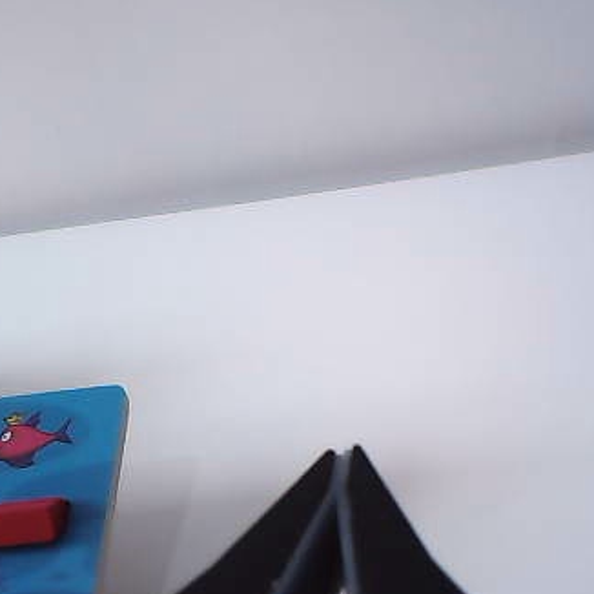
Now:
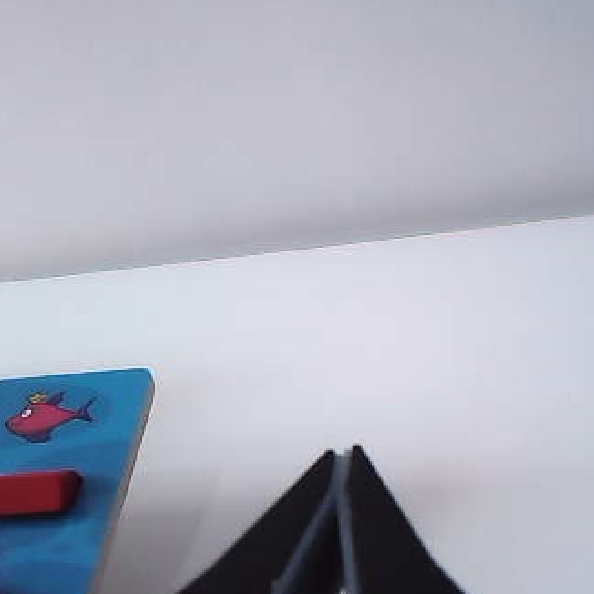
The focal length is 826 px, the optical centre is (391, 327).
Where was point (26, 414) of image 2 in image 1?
[6, 437]
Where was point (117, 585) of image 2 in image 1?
[110, 589]
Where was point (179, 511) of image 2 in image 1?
[161, 507]
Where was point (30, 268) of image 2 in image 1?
out of view
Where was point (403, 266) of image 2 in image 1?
[358, 226]
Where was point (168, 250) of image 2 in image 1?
[117, 207]
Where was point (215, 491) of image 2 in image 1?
[194, 484]
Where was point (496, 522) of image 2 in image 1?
[460, 509]
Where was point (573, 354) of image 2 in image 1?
[525, 326]
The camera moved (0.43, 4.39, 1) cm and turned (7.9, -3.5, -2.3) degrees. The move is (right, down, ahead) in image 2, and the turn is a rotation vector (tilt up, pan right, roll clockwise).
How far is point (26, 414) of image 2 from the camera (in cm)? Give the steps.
Match in image 1: (6, 437)
Lens distortion: small
With the camera's turn undone = (6, 437) rotated by (-7.9, 3.5, 2.3) degrees = (50, 536)
Shift in y = 536 - 414 = 122 px
Pixels from centre = 536 - 327 = 209 px
Depth = (focal length * move down - pixels from centre * move ahead) / shift = (826 * 4.39 - 209 * 1) / 122 = (3626.14 - 209) / 122 = 3417.14 / 122 = 28.0 cm
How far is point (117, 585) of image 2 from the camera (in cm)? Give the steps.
Match in image 1: (110, 589)
Lens distortion: small
With the camera's turn undone = (110, 589) rotated by (-7.9, 3.5, 2.3) degrees = (139, 703)
Shift in y = 703 - 585 = 118 px
Pixels from centre = 703 - 327 = 376 px
Depth = (focal length * move down - pixels from centre * move ahead) / shift = (826 * 4.39 - 376 * 1) / 118 = (3626.14 - 376) / 118 = 3250.14 / 118 = 27.5 cm
